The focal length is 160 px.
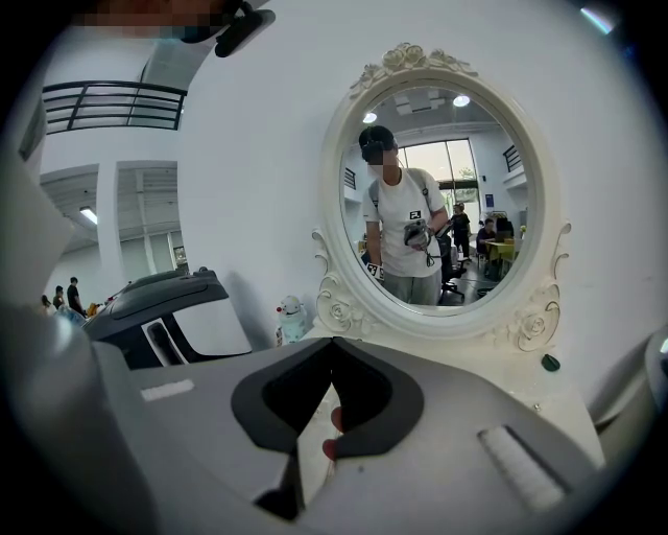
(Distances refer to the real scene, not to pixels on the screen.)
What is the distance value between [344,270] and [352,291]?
58 mm

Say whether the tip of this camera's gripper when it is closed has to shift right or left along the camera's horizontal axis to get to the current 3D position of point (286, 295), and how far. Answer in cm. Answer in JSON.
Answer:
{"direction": "left", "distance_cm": 18.5}

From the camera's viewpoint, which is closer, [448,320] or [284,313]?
[448,320]

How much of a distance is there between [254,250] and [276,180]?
1.038 ft

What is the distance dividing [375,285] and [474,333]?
0.871 feet

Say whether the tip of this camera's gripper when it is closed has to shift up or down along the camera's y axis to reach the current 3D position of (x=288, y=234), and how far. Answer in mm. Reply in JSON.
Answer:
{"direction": "up", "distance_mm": 149}

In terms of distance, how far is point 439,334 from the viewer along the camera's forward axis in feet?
1.015

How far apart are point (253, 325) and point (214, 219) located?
2.204ft

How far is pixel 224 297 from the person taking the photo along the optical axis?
579 mm

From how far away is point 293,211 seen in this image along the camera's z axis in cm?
49.3

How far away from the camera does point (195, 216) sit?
0.959 meters

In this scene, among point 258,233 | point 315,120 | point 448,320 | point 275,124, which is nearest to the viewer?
point 448,320

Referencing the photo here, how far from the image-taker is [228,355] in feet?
1.676

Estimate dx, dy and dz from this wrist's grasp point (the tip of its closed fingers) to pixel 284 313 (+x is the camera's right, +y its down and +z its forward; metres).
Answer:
(-0.152, 0.110, 0.368)

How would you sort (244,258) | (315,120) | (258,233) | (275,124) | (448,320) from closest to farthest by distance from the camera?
1. (448,320)
2. (315,120)
3. (275,124)
4. (258,233)
5. (244,258)

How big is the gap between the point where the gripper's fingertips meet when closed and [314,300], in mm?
445

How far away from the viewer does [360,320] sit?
1.395 ft

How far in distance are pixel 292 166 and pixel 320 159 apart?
141mm

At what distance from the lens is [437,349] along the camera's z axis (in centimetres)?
32.6

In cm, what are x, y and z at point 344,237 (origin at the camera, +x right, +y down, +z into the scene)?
(2.6, -6.2, 39.2)

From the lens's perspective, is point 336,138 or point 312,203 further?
point 312,203

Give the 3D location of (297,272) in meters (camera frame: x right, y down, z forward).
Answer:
(-0.129, 0.034, 0.547)

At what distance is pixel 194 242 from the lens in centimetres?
109.0

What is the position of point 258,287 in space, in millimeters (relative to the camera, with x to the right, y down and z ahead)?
(-364, 121, 707)

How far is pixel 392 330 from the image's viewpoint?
0.381m

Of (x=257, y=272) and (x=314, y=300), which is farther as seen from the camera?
(x=257, y=272)

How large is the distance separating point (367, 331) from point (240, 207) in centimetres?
71.5
